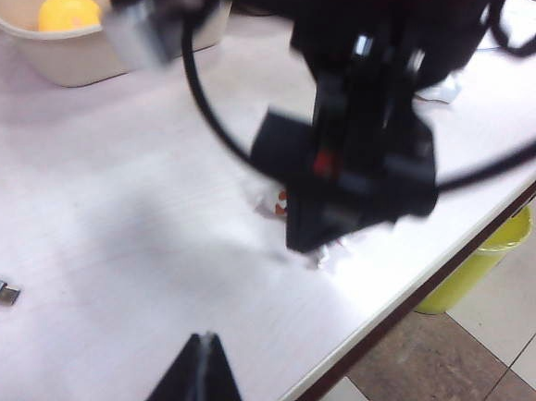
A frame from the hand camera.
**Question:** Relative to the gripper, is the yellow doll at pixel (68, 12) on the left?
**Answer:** yep

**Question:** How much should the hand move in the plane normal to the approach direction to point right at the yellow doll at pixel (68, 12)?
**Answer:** left by 11.9 centimetres, up by 3.9 centimetres

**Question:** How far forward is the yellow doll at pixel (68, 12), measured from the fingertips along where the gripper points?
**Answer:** 25.3 centimetres

